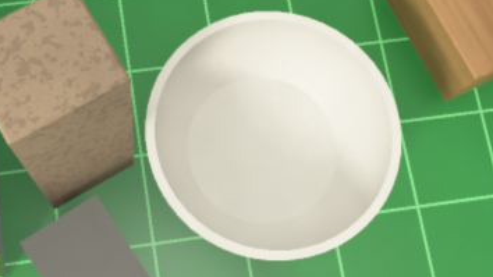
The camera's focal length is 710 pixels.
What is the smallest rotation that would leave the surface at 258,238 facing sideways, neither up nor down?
34 deg
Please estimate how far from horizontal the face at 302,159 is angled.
0 deg
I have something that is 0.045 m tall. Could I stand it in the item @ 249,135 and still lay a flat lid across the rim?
No
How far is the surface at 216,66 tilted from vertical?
36 deg
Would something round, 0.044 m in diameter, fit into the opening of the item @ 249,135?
Yes
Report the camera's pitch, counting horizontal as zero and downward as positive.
73 deg
